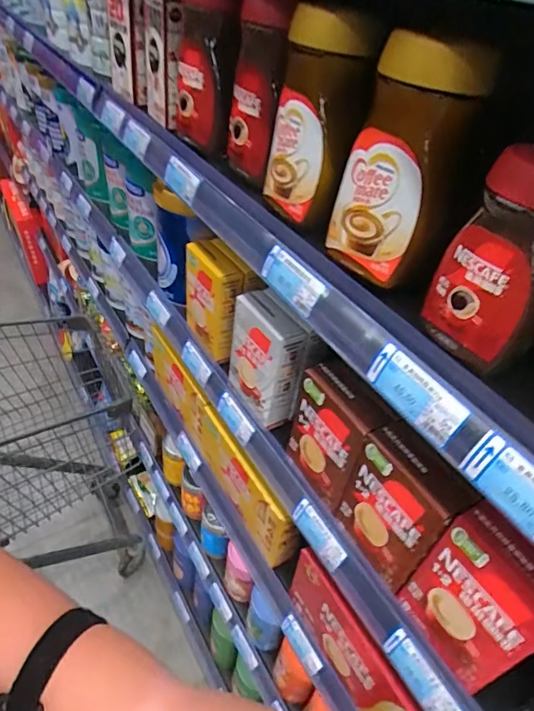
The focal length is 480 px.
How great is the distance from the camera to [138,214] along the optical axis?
2.903ft

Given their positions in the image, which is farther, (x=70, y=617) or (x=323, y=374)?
(x=323, y=374)

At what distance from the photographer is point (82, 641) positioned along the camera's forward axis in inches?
12.94

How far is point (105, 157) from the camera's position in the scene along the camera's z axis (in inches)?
37.00

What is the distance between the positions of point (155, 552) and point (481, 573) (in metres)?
1.18

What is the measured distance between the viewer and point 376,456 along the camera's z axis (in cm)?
44.4

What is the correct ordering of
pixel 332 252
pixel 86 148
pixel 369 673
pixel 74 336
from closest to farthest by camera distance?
pixel 332 252 < pixel 369 673 < pixel 86 148 < pixel 74 336

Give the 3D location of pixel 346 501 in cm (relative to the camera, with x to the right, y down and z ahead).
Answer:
(8.4, 15.5, 50.7)

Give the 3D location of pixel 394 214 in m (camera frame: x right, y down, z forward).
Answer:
(0.098, -0.109, 0.366)

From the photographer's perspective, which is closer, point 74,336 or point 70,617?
point 70,617

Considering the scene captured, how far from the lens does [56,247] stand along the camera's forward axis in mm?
1881

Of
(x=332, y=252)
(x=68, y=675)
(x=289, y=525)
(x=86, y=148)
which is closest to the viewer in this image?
(x=68, y=675)

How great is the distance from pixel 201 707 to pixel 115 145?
2.726 ft

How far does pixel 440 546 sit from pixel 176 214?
0.57 metres

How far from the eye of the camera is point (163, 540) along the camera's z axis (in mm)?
1360

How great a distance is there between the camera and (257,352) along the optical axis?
588 mm

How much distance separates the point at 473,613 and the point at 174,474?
84.1 centimetres

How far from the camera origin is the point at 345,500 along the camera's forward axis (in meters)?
0.51

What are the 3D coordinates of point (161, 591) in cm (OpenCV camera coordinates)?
(-30.5, 68.0, 137.4)

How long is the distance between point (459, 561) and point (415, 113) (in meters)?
0.35

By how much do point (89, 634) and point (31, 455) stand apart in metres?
1.06

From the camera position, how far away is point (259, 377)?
1.971 ft
